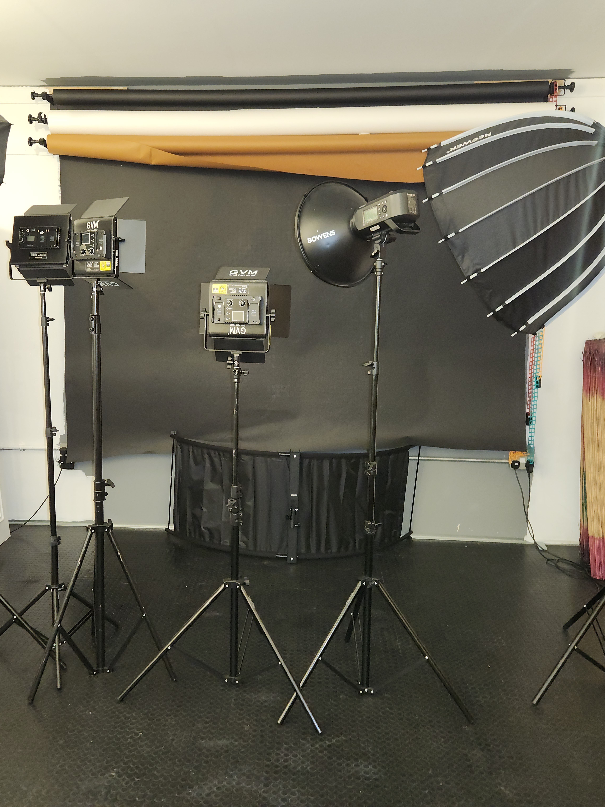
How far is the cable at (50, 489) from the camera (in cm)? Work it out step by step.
Edges: (61, 468), (21, 528)
Real size ≈ 44.5 cm
Size in pixels = √((61 − 21)² + (528 − 468)²) = 72 px
Focal length ≈ 710 px
Distance from the camera = focal length × real size / size in pixels = 710 × 44.5 / 72 = 438.8 cm
